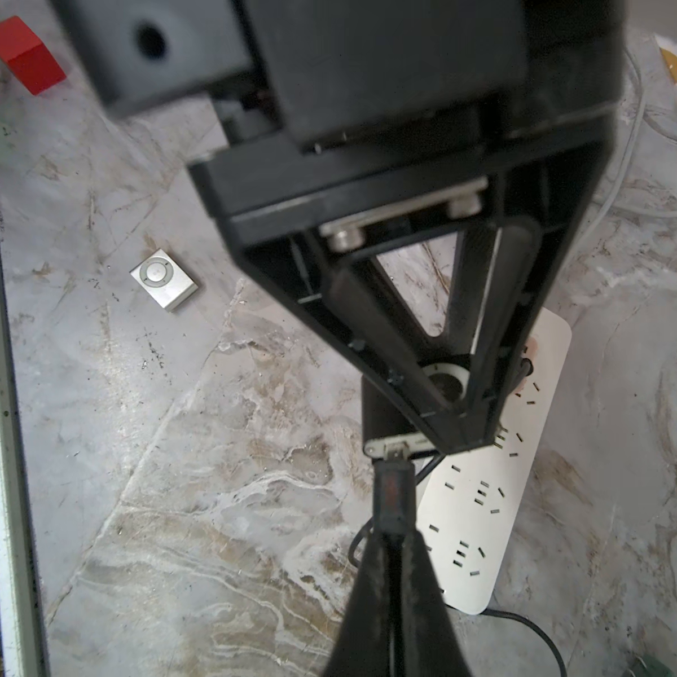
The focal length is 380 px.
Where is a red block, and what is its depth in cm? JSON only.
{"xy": [22, 53], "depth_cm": 28.5}
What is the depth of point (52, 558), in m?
0.247
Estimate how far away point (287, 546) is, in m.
0.276
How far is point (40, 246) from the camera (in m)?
0.285
